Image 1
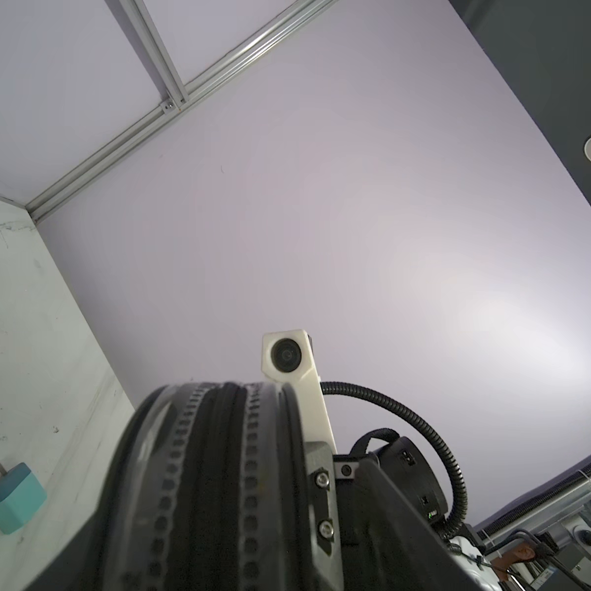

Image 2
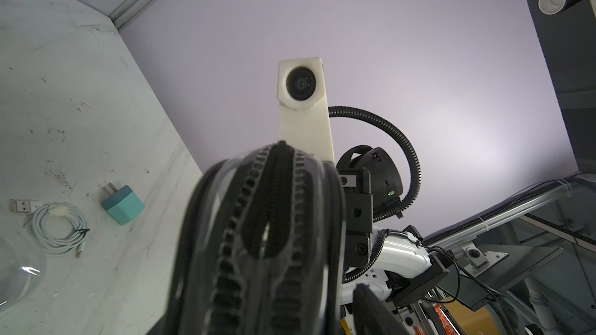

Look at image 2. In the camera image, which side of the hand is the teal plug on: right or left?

left

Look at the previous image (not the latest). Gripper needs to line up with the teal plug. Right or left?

left

